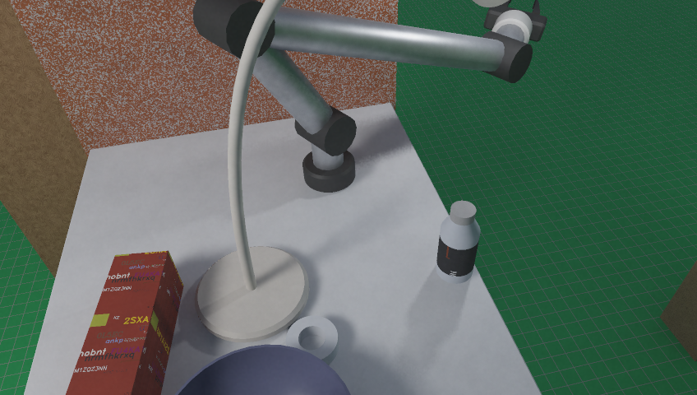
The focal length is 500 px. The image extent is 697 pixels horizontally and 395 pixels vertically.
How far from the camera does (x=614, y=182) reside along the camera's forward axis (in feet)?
7.16

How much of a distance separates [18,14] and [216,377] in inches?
24.31

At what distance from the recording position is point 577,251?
6.262 ft

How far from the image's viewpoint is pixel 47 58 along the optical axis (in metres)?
0.80

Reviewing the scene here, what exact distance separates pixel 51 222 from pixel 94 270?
1013mm

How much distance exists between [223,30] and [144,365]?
0.36 m

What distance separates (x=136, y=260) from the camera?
0.62 m

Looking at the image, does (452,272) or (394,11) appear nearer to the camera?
(452,272)

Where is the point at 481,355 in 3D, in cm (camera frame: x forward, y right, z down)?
(58.6, 15.4, 18.4)

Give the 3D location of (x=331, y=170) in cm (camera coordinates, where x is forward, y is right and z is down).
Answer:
(79.0, -2.6, -4.2)

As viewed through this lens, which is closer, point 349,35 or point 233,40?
point 233,40

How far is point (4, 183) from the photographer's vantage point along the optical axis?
4.693 feet

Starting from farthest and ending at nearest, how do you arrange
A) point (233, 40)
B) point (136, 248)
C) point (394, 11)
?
point (394, 11)
point (136, 248)
point (233, 40)

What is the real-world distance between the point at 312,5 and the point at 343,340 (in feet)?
1.77

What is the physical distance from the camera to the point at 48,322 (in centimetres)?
64.6

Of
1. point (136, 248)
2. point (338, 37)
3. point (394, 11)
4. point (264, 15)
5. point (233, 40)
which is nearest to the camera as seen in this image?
point (264, 15)

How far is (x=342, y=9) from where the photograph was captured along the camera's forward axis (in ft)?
2.78

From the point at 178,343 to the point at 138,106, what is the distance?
461 millimetres

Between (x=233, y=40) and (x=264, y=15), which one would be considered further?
(x=233, y=40)

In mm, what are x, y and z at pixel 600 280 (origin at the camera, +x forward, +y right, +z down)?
(1807, 902, 296)

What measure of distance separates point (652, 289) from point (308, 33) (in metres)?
1.69

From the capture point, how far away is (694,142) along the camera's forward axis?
235.6cm

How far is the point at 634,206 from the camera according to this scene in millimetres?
2071
